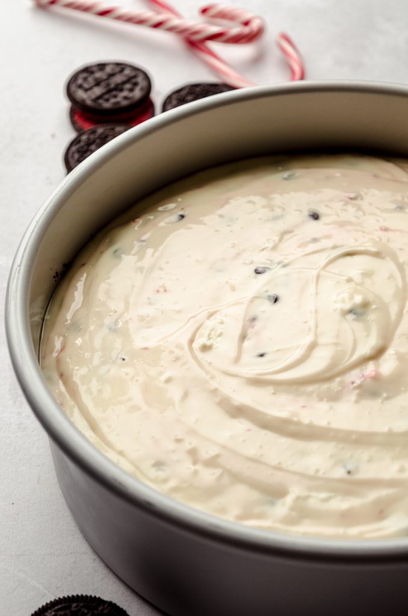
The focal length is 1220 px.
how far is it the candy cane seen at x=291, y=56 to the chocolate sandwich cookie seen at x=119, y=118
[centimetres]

10.7 cm.

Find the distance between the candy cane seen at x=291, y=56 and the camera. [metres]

0.675 m.

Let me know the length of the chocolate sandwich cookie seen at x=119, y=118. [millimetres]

44 mm.

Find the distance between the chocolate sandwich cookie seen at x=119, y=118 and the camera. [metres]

0.641 m.

